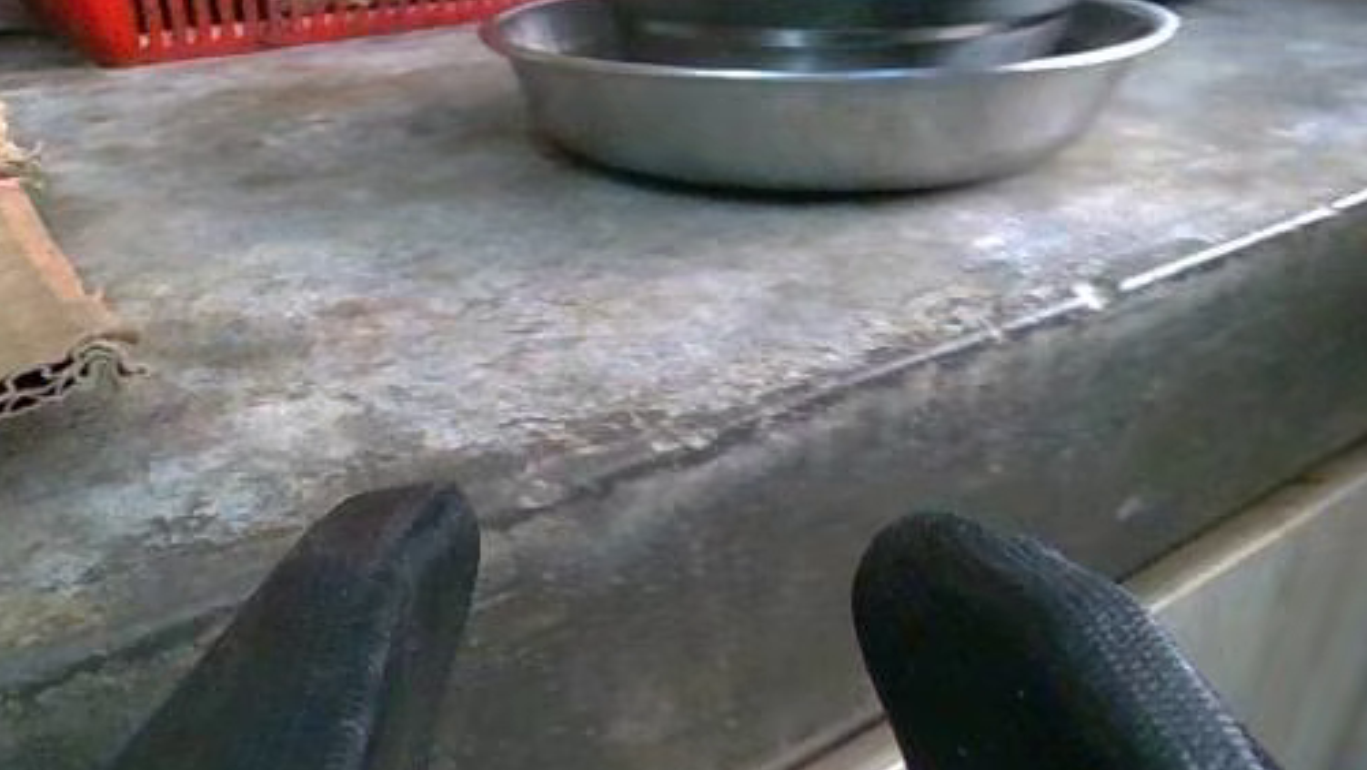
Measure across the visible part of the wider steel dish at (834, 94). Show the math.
Actual size ≈ 13.4 cm
Endpoints: (521, 91), (1111, 97)
Size in pixels = sqrt((1111 - 521)^2 + (97 - 91)^2) = 590 px
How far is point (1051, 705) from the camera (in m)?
0.070
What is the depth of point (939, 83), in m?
0.222
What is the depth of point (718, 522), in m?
0.166
